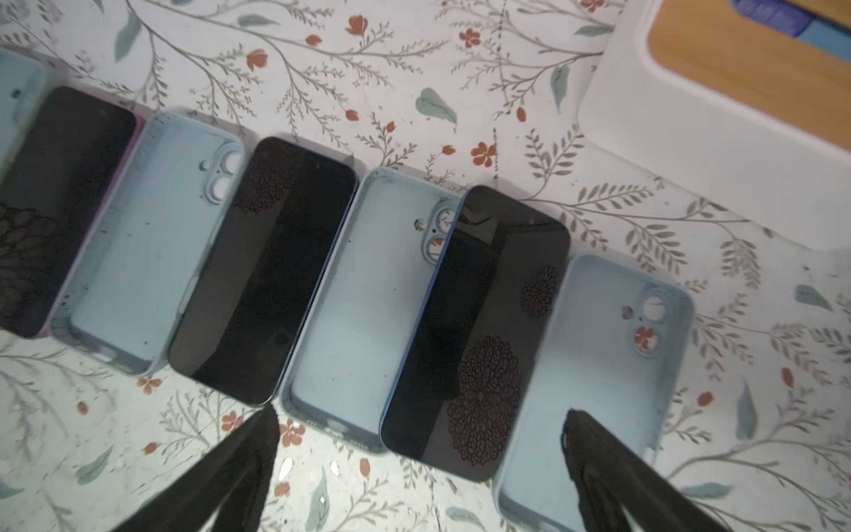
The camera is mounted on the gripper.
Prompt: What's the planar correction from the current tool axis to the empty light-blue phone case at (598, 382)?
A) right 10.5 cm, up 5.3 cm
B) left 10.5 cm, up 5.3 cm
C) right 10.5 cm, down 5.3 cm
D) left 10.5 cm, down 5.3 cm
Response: C

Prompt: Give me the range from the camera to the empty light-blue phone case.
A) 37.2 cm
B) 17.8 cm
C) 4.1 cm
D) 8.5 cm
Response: B

